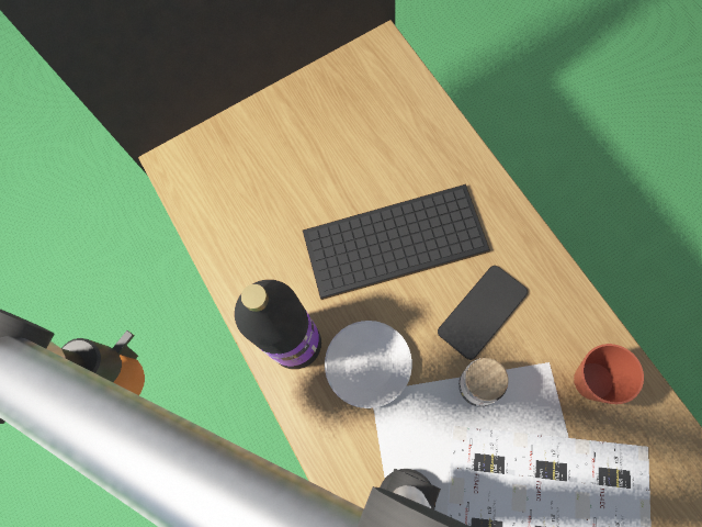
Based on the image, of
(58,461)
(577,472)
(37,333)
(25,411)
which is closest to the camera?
(25,411)

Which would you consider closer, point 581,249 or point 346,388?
point 346,388

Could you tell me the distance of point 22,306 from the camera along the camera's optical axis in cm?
208.3

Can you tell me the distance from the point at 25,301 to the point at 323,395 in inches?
60.91

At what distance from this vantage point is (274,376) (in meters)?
1.000

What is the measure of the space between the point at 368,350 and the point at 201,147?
0.502 meters

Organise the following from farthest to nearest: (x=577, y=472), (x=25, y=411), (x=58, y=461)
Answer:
1. (x=58, y=461)
2. (x=577, y=472)
3. (x=25, y=411)

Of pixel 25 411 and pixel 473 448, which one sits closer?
pixel 25 411

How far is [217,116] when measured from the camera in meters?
1.162

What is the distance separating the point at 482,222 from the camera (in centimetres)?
105.6

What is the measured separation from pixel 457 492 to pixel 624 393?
0.954ft

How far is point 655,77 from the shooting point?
2.170 m

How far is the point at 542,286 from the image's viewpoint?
3.323ft

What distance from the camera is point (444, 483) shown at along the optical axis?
92.9cm

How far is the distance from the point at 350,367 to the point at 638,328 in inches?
50.75

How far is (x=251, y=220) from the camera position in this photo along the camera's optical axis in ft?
3.576

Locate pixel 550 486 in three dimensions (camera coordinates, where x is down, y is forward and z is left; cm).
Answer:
(33.9, 91.6, -30.2)

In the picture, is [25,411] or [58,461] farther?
[58,461]

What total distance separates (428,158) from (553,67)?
137.1 centimetres

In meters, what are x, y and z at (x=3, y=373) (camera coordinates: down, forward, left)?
(0.069, 0.379, 0.218)

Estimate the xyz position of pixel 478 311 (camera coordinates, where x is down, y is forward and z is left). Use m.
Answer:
(0.079, 1.000, -0.212)

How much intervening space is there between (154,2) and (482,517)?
903 millimetres

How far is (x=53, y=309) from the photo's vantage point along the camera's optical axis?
2.072 metres
